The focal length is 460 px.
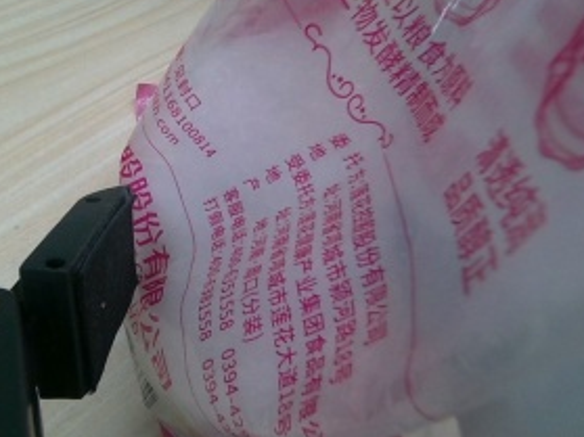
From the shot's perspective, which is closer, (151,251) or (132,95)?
(151,251)

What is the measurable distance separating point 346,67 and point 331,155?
0.014 meters

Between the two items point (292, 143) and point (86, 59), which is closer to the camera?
point (292, 143)

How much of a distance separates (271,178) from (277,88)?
15 mm

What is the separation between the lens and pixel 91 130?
16.6 cm

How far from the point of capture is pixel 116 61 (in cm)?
18.8

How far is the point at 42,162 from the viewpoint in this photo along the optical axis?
15.4 centimetres

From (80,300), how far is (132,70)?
0.146m

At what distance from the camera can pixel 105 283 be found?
7.7 centimetres

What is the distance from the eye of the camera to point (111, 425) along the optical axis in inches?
4.59

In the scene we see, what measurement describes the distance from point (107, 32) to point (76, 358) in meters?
0.175

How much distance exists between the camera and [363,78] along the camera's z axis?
0.226 ft

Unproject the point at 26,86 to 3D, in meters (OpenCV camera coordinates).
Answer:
(-0.107, -0.054, 0.171)

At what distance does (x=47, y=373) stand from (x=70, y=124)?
124 mm

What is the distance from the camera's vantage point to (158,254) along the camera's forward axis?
8.8 centimetres

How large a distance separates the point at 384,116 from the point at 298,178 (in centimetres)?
1.6

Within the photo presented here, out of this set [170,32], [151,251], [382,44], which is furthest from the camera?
[170,32]

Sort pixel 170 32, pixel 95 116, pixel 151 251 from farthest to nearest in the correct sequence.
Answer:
pixel 170 32 > pixel 95 116 > pixel 151 251

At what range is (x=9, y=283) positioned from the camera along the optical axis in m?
0.130

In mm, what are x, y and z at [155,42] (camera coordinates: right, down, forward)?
(-61, -79, 199)

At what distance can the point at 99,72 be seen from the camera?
18.3 cm

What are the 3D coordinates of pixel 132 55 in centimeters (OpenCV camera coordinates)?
(-7.0, -7.2, 19.2)

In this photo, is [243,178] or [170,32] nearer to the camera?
[243,178]
